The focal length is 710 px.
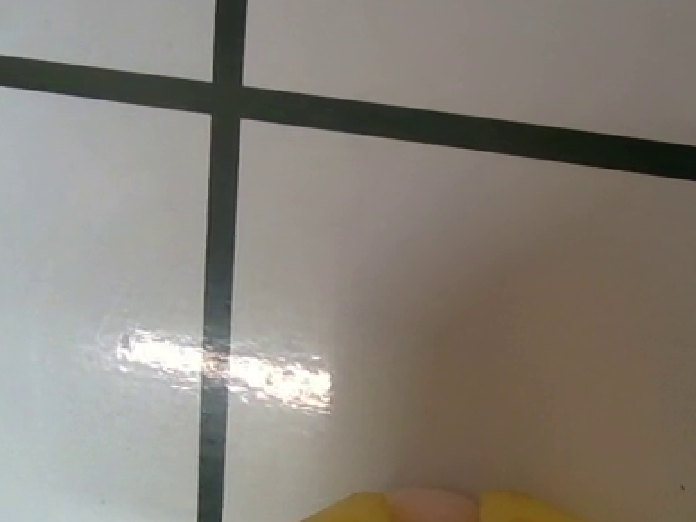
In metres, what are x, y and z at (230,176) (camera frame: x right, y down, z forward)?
(-0.015, -0.011, 0.093)

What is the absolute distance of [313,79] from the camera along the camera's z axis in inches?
3.44

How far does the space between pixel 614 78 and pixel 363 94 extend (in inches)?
1.16

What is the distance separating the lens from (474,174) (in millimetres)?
85

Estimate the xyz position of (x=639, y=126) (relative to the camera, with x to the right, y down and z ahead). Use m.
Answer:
(0.034, -0.016, 0.079)

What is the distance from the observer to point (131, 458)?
109 millimetres

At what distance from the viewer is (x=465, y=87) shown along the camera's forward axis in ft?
0.272

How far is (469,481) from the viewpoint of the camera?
96 millimetres

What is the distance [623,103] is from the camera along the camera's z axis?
7.9cm

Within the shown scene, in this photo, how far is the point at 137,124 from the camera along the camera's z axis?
0.095 metres

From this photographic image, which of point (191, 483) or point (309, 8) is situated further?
point (191, 483)

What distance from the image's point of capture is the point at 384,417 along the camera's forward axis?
0.096 metres

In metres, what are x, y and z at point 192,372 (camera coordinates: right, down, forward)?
(-0.022, 0.016, 0.102)

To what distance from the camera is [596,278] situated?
8.4 centimetres

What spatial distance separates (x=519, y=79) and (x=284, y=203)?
1.30 inches

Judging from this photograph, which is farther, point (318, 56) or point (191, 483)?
point (191, 483)

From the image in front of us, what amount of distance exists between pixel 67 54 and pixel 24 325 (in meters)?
0.039

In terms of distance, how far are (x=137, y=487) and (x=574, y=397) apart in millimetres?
66

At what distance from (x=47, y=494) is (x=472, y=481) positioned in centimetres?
6.7

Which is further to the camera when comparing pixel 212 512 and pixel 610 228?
pixel 212 512
